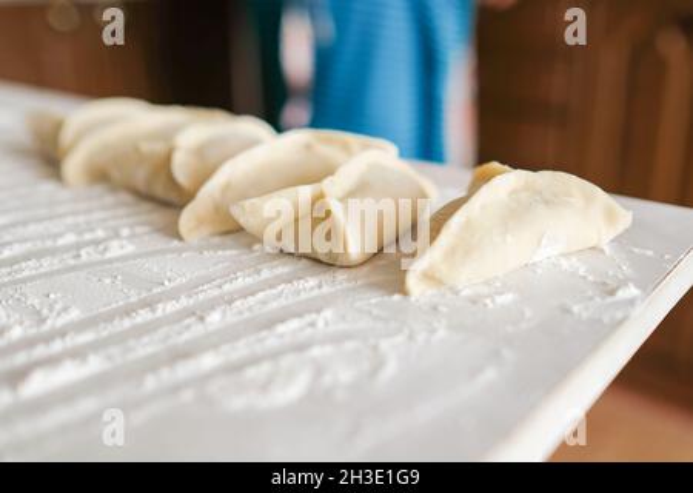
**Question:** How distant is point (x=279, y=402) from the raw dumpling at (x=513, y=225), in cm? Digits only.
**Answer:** 12.1

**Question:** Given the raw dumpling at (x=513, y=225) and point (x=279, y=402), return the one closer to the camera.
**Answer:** point (x=279, y=402)

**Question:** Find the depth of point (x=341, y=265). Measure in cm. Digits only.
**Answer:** 41.2

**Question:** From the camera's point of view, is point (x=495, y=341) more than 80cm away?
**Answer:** no

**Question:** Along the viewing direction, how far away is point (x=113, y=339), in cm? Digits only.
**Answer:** 36.2

